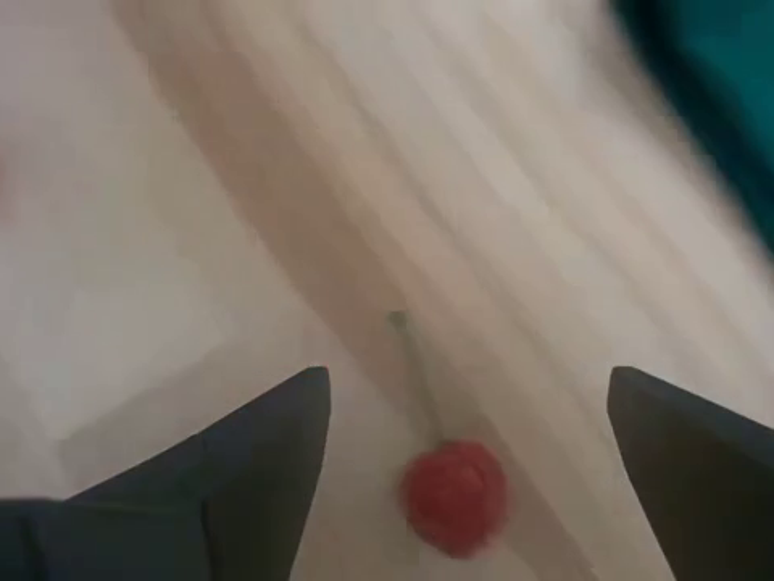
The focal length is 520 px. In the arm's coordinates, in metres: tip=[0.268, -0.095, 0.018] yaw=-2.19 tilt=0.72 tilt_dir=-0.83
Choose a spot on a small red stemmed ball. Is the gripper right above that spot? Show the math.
Small red stemmed ball: pixel (453, 494)
Going straight down, the gripper lands at: (439, 407)
Gap right in the picture: about 0.002 m
Gap up in the picture: about -0.022 m
Picture right, in the arm's axes = (cos(yaw), sin(yaw)) = (cos(-2.19), sin(-2.19)) = (-0.580, -0.814)
Picture up, in the arm's axes = (-sin(yaw), cos(yaw)) = (0.814, -0.580)
Move = gap right * picture right + gap up * picture up = 0.002 * (-0.580, -0.814) + (-0.022) * (0.814, -0.580) = (-0.019, 0.011) m
Goal = tip + move = (0.268, -0.095) + (-0.019, 0.011) = (0.249, -0.084) m
Length of the move = sqrt((-0.019)^2 + 0.011^2) = 0.022 m
Lined up (within 0.02 m)? 0.022 >= 0.02, so no
